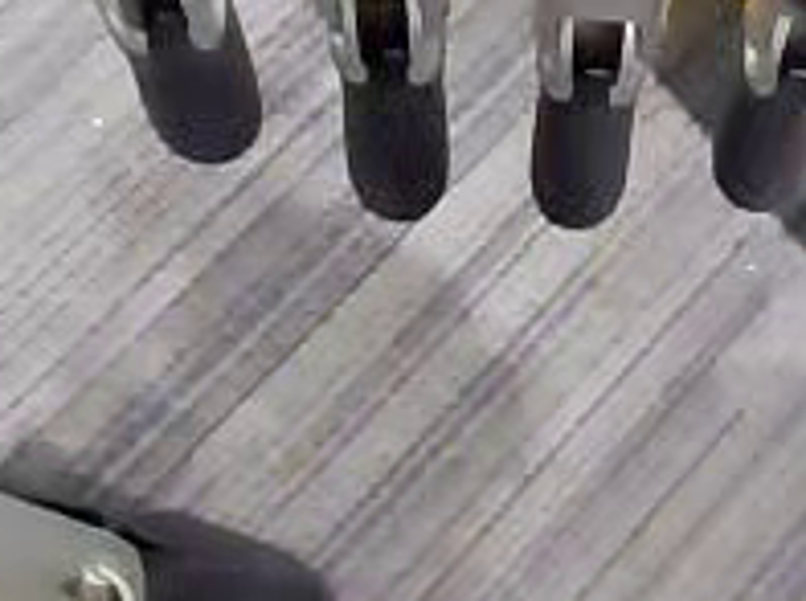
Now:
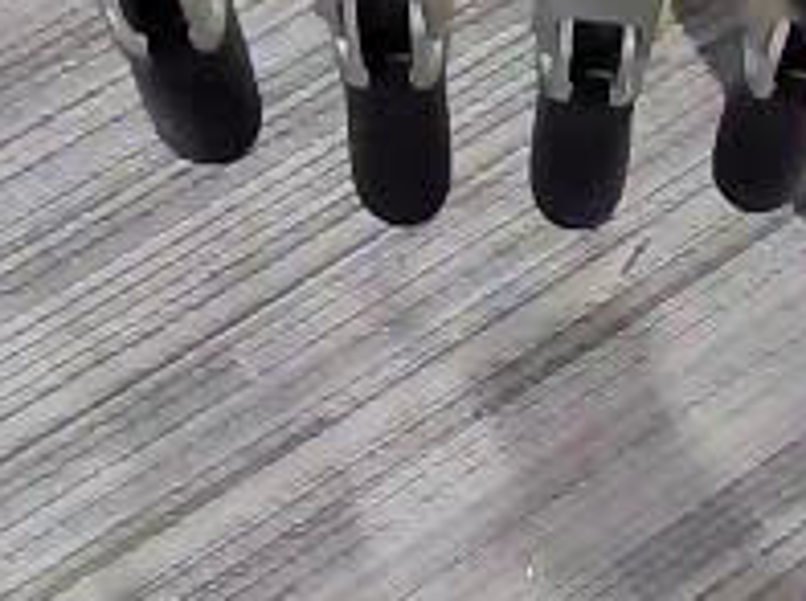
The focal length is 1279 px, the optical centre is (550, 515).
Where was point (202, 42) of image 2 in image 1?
on the gripper
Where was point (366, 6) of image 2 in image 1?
on the gripper
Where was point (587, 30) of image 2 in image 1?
on the gripper
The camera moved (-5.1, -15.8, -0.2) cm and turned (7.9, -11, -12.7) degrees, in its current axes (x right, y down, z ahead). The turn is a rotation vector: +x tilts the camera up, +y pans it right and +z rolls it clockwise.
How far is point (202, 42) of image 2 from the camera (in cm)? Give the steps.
Same point in image 1: it moves with the camera, so can't triangulate
Depth by eye ≈ 15.2 cm
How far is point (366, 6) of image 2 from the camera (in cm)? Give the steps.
Same point in image 1: it moves with the camera, so can't triangulate
Depth by eye ≈ 15.0 cm
